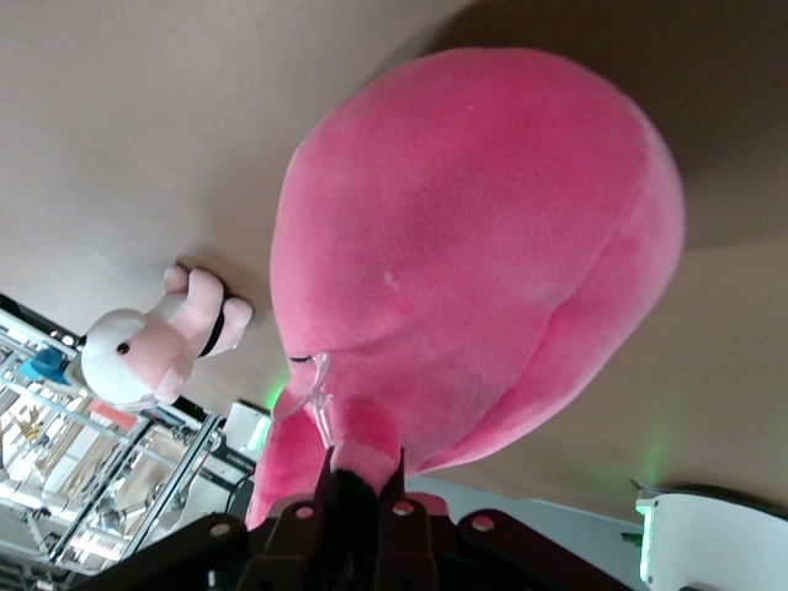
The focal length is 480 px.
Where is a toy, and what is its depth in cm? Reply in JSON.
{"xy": [473, 245], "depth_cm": 13.6}
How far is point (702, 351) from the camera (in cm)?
30.2
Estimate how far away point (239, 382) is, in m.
1.063
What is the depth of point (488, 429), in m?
0.156
